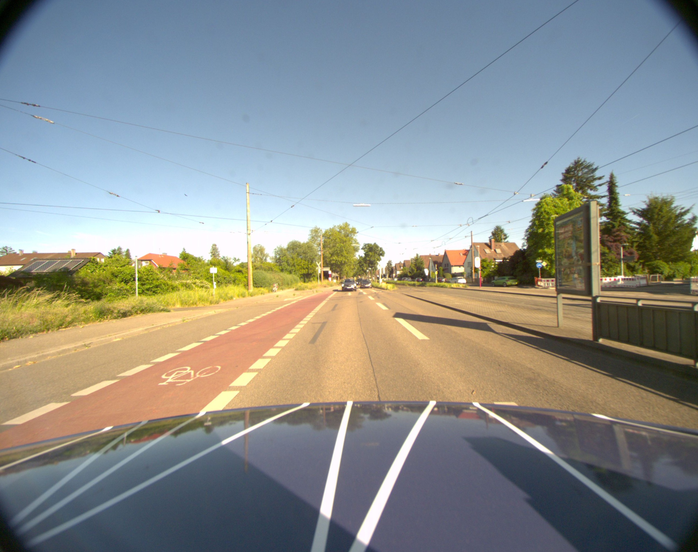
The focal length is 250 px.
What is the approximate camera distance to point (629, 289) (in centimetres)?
2133

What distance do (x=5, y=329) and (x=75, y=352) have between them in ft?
7.12

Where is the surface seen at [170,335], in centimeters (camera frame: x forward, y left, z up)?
(773, 567, -180)

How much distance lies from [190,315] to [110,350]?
17.4 ft

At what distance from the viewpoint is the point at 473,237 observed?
49.2m

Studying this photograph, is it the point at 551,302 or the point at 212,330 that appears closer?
the point at 212,330

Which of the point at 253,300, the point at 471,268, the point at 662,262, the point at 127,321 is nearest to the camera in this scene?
the point at 127,321

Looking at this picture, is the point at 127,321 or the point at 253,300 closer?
the point at 127,321

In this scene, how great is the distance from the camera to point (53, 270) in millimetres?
21256

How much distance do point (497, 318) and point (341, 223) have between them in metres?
68.9

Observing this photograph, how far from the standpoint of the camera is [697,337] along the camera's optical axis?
11.6 ft

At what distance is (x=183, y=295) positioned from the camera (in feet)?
56.7

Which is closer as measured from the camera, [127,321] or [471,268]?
[127,321]

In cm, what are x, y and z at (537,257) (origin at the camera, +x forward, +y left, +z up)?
(3082, -2347, 271)

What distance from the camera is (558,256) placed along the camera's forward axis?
6.13 m

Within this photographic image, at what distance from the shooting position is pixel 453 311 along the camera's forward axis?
11.1m

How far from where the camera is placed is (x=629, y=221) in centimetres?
3191

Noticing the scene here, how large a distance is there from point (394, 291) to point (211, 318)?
63.5 feet

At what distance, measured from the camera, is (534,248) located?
30.8 meters

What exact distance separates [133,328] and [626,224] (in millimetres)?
49623

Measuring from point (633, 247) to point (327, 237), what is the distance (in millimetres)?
59251

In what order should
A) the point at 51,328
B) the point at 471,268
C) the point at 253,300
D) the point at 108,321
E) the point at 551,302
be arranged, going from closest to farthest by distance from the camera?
the point at 51,328 → the point at 108,321 → the point at 551,302 → the point at 253,300 → the point at 471,268

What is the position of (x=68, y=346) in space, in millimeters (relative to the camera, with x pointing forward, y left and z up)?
(6350, 7304, -1744)
